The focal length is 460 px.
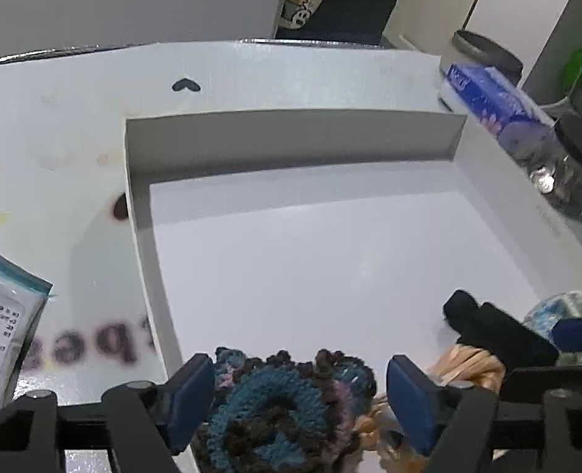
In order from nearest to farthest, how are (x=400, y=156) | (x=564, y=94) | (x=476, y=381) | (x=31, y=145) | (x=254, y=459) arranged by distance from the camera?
(x=254, y=459)
(x=476, y=381)
(x=31, y=145)
(x=400, y=156)
(x=564, y=94)

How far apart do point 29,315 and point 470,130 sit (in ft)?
1.33

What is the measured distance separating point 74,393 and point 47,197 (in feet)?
0.51

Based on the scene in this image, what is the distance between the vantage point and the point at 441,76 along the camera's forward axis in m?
0.60

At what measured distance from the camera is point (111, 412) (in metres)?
0.09

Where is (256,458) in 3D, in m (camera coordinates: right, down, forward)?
(-0.015, 0.093, 0.178)

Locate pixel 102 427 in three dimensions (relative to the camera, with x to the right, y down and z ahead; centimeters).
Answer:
(-4.2, 4.2, 8.9)

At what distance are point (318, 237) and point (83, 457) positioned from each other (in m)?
0.21

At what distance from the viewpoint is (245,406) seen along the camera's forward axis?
0.643 feet

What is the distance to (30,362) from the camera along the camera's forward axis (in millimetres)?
223

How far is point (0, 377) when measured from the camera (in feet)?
0.66

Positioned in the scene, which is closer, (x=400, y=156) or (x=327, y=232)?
(x=327, y=232)

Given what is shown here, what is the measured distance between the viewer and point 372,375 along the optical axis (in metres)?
0.22

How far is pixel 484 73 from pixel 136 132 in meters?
0.41

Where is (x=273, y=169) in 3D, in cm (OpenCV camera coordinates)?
(-1.4, -5.4, 36.9)

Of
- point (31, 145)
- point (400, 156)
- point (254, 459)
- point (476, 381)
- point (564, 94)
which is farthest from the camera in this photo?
point (564, 94)

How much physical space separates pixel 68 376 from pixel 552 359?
290 mm

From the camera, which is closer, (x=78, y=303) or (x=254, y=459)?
(x=254, y=459)

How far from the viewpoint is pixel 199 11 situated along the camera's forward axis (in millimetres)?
1057

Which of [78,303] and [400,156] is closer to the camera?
[78,303]

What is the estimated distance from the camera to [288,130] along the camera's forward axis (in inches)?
14.13

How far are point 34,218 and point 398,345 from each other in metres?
0.26

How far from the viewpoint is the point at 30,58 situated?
1.373ft
